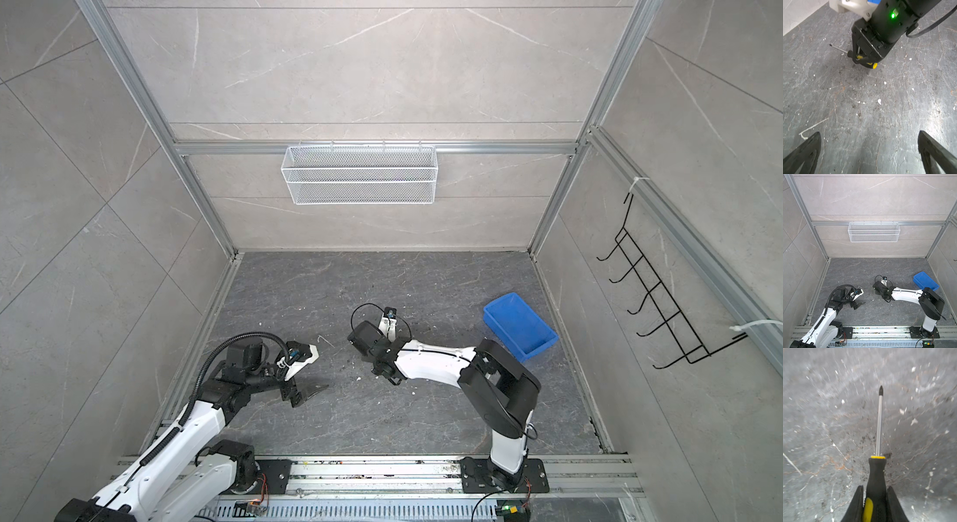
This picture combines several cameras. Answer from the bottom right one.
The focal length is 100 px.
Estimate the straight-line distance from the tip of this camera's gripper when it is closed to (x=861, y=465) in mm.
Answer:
62

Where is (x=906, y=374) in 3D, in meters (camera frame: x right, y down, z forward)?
(0.063, -0.097, 0.161)

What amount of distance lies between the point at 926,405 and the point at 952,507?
129 mm

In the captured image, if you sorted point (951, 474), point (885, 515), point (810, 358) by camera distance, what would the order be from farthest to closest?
point (810, 358), point (951, 474), point (885, 515)

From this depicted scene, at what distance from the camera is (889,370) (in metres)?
0.171

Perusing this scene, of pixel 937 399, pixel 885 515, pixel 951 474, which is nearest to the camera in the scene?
pixel 885 515

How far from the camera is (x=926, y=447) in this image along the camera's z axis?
132 mm

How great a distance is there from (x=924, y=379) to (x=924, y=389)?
0.017 metres

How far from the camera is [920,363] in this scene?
0.157 m

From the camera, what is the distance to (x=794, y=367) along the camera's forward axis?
0.237m

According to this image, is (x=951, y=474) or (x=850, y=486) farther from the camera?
(x=850, y=486)

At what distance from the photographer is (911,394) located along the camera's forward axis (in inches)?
6.00

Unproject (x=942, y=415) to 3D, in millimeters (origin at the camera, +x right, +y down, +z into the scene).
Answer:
(105, -26, 134)

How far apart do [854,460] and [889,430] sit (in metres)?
0.072

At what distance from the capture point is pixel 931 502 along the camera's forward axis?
0.392 ft

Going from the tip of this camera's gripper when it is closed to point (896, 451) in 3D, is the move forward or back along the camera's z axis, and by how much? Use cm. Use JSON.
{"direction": "forward", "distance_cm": 4.8}

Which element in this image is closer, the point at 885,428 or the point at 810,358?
the point at 885,428

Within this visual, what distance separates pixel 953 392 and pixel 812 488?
10.35 inches

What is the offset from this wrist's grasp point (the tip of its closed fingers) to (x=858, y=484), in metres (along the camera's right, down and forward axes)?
(-0.024, 0.020, 0.055)

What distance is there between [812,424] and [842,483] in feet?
0.386

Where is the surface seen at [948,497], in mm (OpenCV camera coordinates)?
(99, 73, 115)

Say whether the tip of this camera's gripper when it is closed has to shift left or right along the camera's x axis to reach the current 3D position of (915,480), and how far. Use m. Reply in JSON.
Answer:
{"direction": "right", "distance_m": 0.056}

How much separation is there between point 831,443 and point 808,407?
9.1cm

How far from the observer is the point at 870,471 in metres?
0.087

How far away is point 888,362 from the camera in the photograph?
0.174 meters

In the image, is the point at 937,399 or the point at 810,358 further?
the point at 810,358

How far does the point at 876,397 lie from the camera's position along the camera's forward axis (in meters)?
0.168
